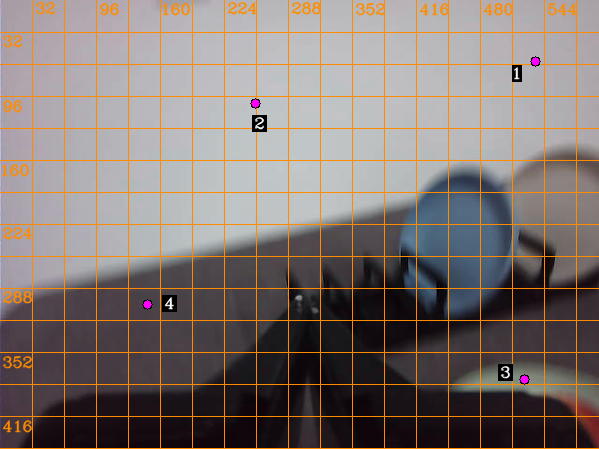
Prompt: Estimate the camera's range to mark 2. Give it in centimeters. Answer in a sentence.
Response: The camera depth at mark 2 is 78.4 cm.

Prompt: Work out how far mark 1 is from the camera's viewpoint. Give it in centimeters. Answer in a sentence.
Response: Mark 1 is at a depth of 90.0 cm.

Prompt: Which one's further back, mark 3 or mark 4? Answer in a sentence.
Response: Between mark 3 and mark 4, the greater distance from the camera belongs to mark 4.

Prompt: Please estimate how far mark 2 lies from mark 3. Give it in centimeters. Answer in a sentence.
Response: The segment joining mark 2 and mark 3 has a length of 60.5 cm.

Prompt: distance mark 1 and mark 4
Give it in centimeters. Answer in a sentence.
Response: A straight line from mark 1 to mark 4 would be 90.5 cm long.

